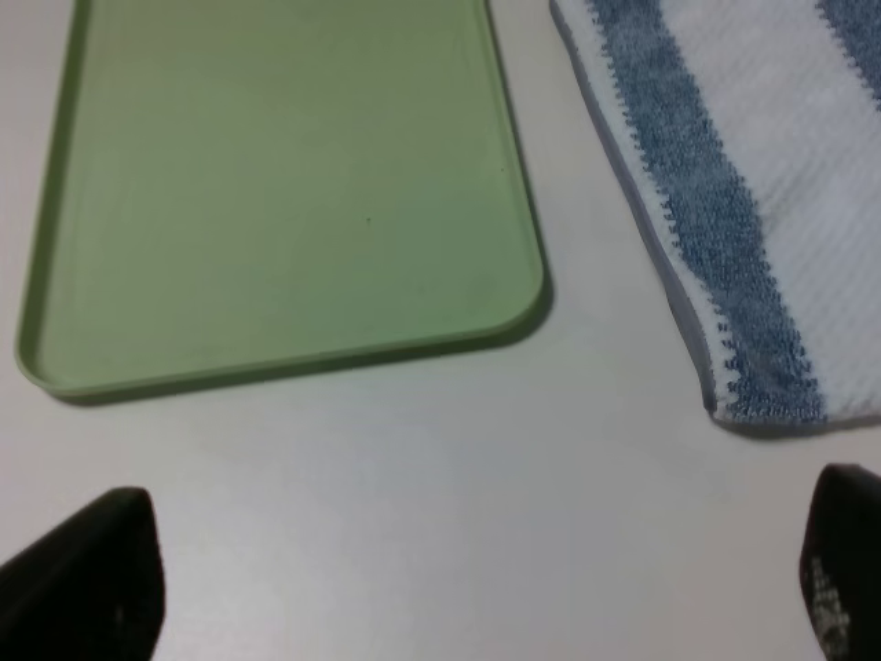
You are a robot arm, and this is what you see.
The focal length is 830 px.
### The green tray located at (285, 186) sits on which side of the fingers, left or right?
left

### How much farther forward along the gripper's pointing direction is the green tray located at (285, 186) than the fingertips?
36.1 cm

